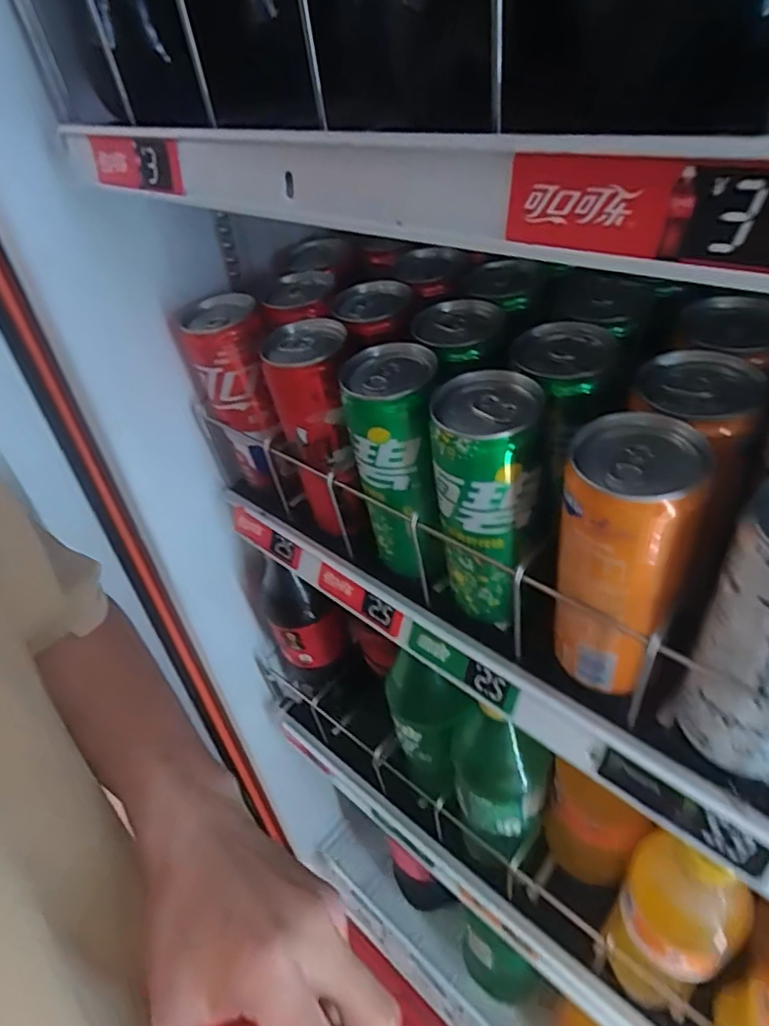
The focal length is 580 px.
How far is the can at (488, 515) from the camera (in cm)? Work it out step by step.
Edge pixels: (486, 369), (486, 624)
Actual span ≈ 13.8 cm
Span in the image = 624 − 369 = 255 px
Distance = focal length × actual span ÷ span in the image = 580 × 13.8 ÷ 255 = 31.4 cm
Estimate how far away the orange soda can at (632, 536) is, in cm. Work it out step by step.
Edge pixels: (661, 415), (581, 685)
Actual span ≈ 13.3 cm
Span in the image = √((661 − 581)² + (685 − 415)²) = 282 px
Distance = focal length × actual span ÷ span in the image = 580 × 13.3 ÷ 282 = 27.4 cm
